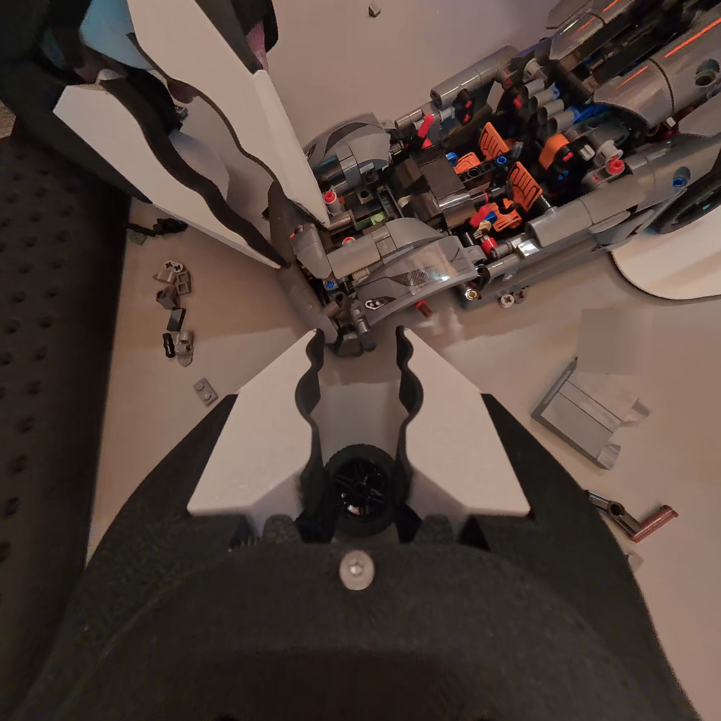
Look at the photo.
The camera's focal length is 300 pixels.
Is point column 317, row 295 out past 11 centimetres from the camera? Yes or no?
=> yes
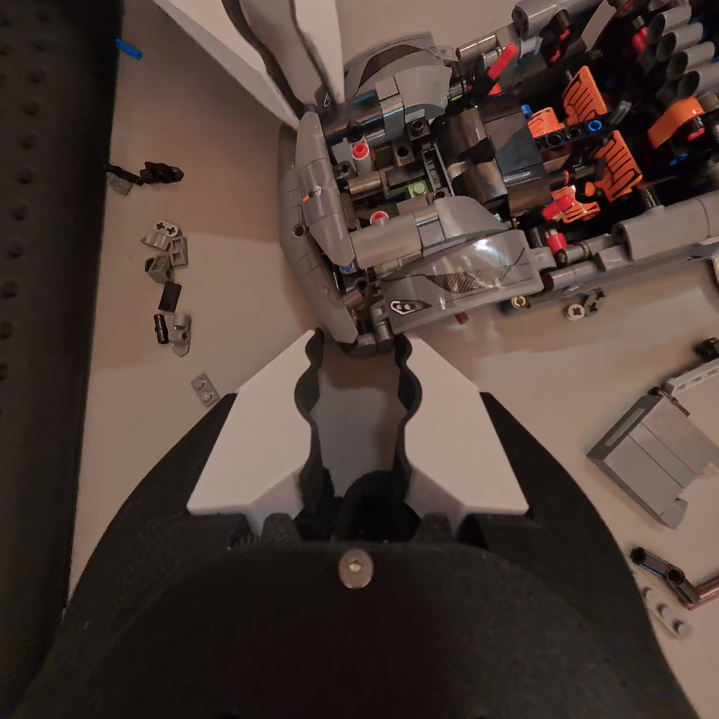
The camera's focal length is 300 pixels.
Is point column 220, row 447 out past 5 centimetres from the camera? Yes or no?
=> yes
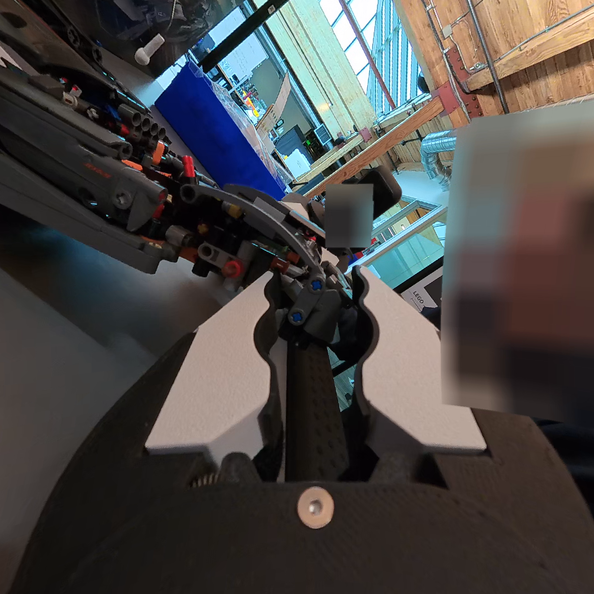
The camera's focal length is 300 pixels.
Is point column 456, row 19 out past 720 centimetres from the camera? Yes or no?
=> no
